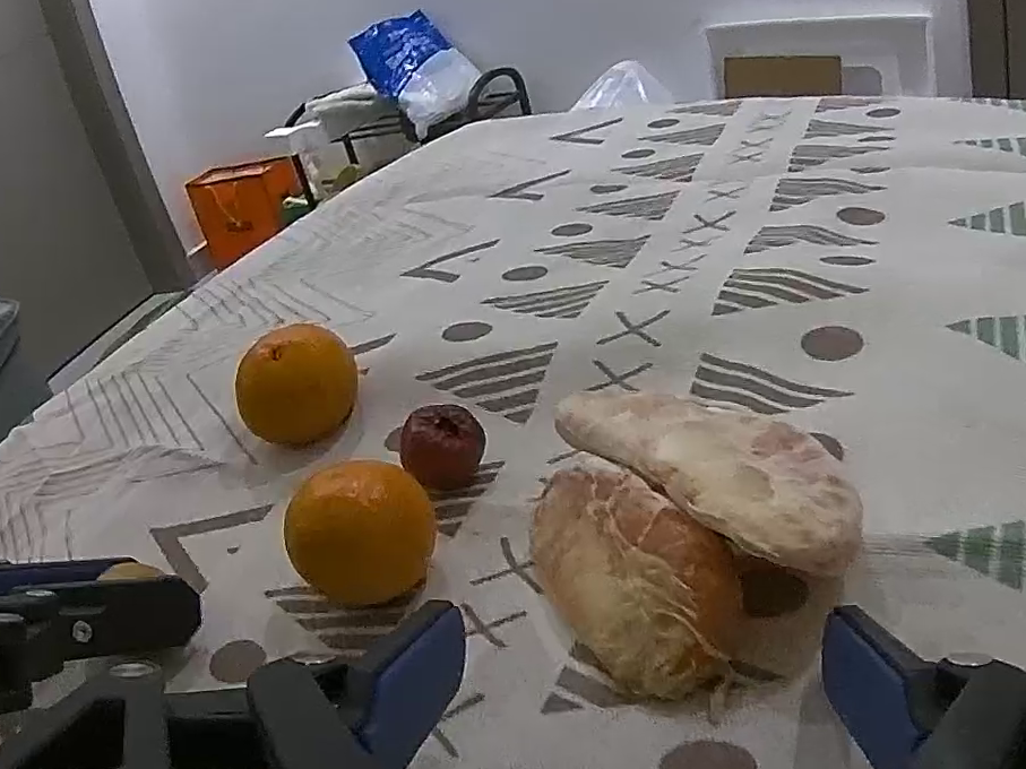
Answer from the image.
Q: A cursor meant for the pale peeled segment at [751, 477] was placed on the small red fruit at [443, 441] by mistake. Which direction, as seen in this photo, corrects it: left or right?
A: right
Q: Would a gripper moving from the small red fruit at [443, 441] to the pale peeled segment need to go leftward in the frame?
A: no
